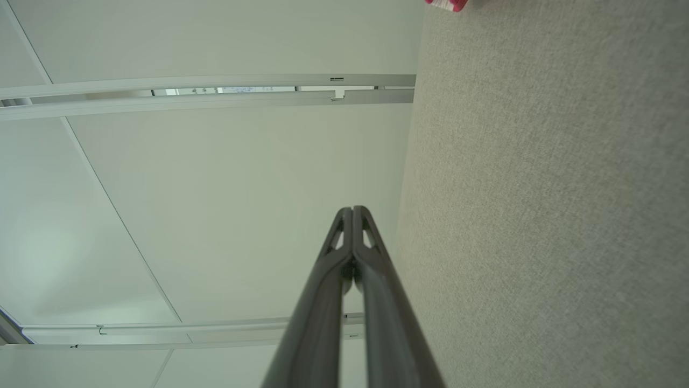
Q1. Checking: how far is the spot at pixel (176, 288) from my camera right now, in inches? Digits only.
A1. 40.6

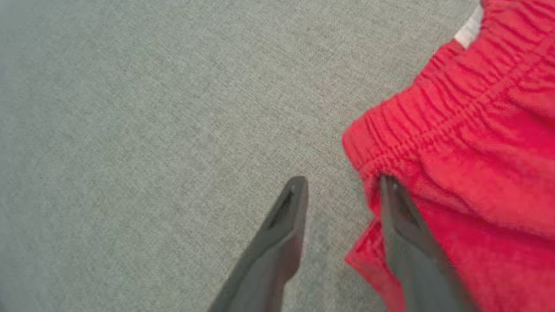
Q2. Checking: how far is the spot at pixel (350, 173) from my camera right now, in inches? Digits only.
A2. 5.7

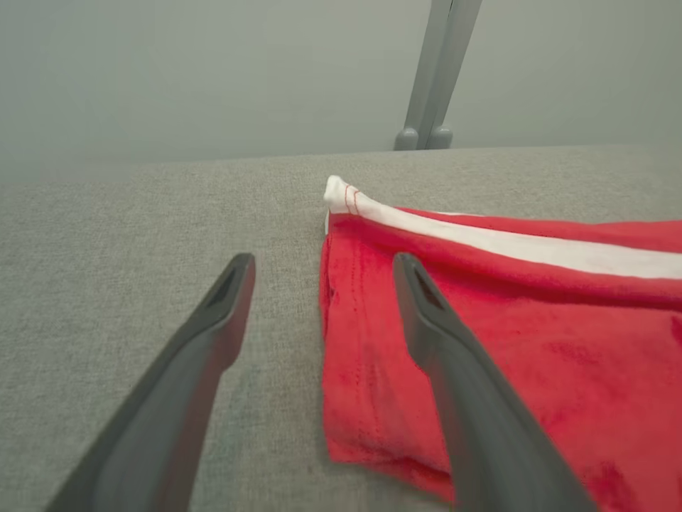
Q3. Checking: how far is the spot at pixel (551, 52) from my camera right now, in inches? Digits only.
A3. 21.2

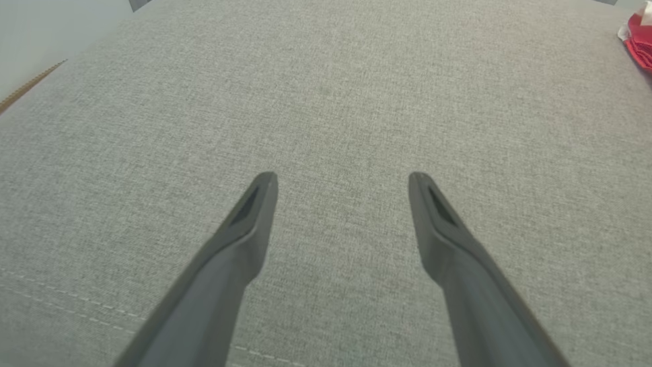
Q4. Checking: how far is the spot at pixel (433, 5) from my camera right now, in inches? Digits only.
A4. 11.4

